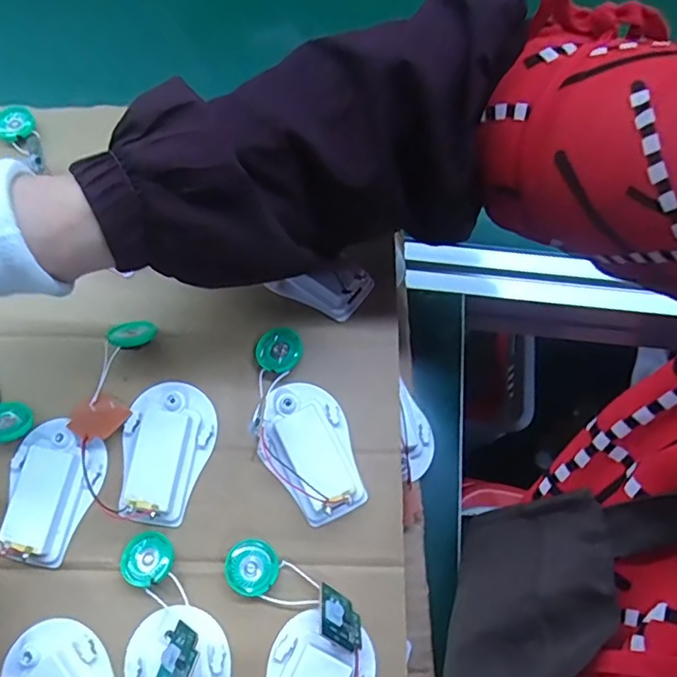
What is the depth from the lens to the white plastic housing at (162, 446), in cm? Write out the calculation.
Edge pixels: (182, 382), (146, 523)
Actual span across the line of sight ≈ 8.3 cm
Apparent span = √((182 − 146)² + (523 − 382)²) = 146 px
Focal length ≈ 550 px
Distance from the camera = focal length × actual span ÷ apparent span = 550 × 8.3 ÷ 146 = 31.3 cm
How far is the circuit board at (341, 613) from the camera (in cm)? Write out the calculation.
Edge pixels: (323, 582), (356, 651)
Actual span across the line of sight ≈ 3.9 cm
Apparent span = √((356 − 323)² + (651 − 582)²) = 76 px
Distance from the camera = focal length × actual span ÷ apparent span = 550 × 3.9 ÷ 76 = 28.2 cm
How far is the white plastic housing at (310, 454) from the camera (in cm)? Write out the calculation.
Edge pixels: (284, 383), (324, 525)
Actual span across the line of sight ≈ 8.4 cm
Apparent span = √((324 − 284)² + (525 − 383)²) = 148 px
Distance from the camera = focal length × actual span ÷ apparent span = 550 × 8.4 ÷ 148 = 31.2 cm
